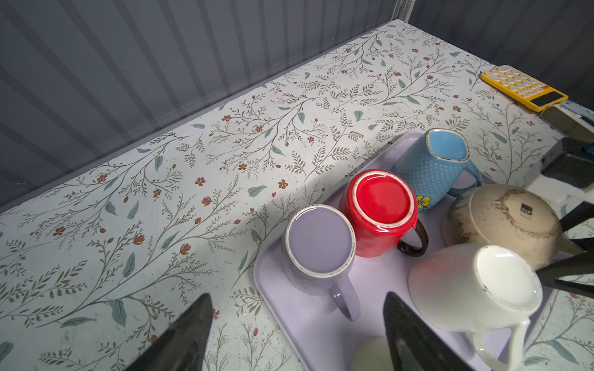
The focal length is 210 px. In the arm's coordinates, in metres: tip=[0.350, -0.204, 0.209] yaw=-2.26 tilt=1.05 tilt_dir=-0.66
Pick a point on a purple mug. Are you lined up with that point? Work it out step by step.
Purple mug: at (318, 238)
Where the gripper would land, going straight down: (302, 322)
Offset right in the picture ~ 0.020 m
Offset up in the picture ~ 0.067 m
Picture right, in the arm's axes = (cos(yaw), sin(yaw)) = (cos(-2.26), sin(-2.26)) = (-0.636, -0.772)
Picture up, in the arm's axes = (-sin(yaw), cos(yaw)) = (0.772, -0.636)
Move = offset right * picture right + offset up * picture up = 0.020 * (-0.636, -0.772) + 0.067 * (0.772, -0.636) = (0.039, -0.058) m
Goal = tip + move = (0.350, -0.204) + (0.039, -0.058) = (0.389, -0.262) m
Distance to move = sqrt(0.039**2 + (-0.058)**2) = 0.070 m
Lined up (within 0.02 m)? 0.070 >= 0.02, so no
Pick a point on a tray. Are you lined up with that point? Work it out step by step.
Tray: at (324, 338)
Where the gripper would land, going straight down: (302, 322)
Offset right in the picture ~ 0.025 m
Offset up in the picture ~ -0.014 m
Picture right, in the arm's axes = (cos(yaw), sin(yaw)) = (cos(-2.26), sin(-2.26)) = (-0.636, -0.772)
Picture up, in the arm's axes = (-sin(yaw), cos(yaw)) = (0.772, -0.636)
Move = offset right * picture right + offset up * picture up = 0.025 * (-0.636, -0.772) + (-0.014) * (0.772, -0.636) = (-0.027, -0.010) m
Goal = tip + move = (0.350, -0.204) + (-0.027, -0.010) = (0.323, -0.214) m
Distance to move = sqrt((-0.027)**2 + (-0.010)**2) = 0.029 m
Lined up (within 0.02 m)? 0.029 >= 0.02, so no
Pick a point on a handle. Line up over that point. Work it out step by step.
Handle: at (518, 329)
Where the gripper would land, going straight down: (302, 322)
Offset right in the picture ~ 0.188 m
Offset up in the picture ~ -0.010 m
Picture right, in the arm's axes = (cos(yaw), sin(yaw)) = (cos(-2.26), sin(-2.26)) = (-0.636, -0.772)
Picture up, in the arm's axes = (-sin(yaw), cos(yaw)) = (0.772, -0.636)
Move = offset right * picture right + offset up * picture up = 0.188 * (-0.636, -0.772) + (-0.010) * (0.772, -0.636) = (-0.127, -0.139) m
Goal = tip + move = (0.350, -0.204) + (-0.127, -0.139) = (0.223, -0.343) m
Distance to move = sqrt((-0.127)**2 + (-0.139)**2) = 0.188 m
Already lined up (within 0.02 m)? 0.188 >= 0.02, so no
